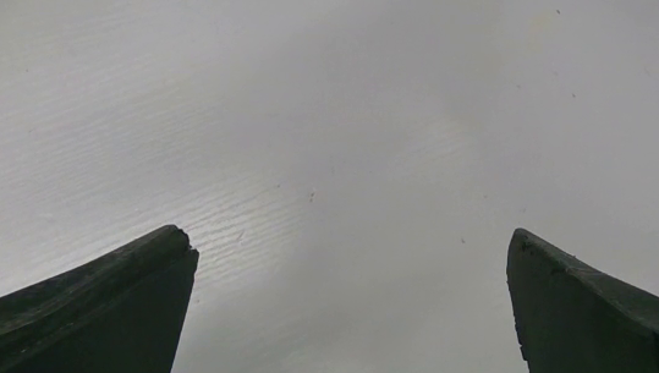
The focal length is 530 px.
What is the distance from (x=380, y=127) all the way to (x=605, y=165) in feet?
0.496

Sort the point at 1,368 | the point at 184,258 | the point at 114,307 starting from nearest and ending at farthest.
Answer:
the point at 1,368
the point at 114,307
the point at 184,258

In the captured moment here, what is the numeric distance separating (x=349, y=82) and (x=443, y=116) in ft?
0.199

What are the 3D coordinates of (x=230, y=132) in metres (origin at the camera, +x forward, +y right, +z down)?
(0.293, -0.053, -0.029)

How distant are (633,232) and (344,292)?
0.627 feet

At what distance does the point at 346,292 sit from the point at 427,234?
0.057 m

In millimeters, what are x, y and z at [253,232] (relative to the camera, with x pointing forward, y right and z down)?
(282, -39, 24)

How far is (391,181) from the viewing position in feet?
0.992

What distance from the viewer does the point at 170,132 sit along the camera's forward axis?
287 millimetres

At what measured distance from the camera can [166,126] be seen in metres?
0.287

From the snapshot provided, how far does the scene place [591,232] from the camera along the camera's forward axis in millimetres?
318

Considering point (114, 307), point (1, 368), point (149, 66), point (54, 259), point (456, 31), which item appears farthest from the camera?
point (456, 31)

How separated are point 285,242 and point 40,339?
20.1cm

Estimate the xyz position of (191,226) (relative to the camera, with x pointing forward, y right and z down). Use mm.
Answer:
(278, -70, 21)

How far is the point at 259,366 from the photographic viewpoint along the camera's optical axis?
0.268 m

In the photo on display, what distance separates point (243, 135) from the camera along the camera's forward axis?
0.294 metres

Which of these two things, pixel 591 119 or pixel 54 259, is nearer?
pixel 54 259

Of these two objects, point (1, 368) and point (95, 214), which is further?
point (95, 214)

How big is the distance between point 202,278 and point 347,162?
10.0 cm

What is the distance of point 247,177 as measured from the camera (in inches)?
11.36

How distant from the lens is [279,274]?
0.280m

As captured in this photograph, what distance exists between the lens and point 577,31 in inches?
13.80

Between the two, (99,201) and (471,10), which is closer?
(99,201)
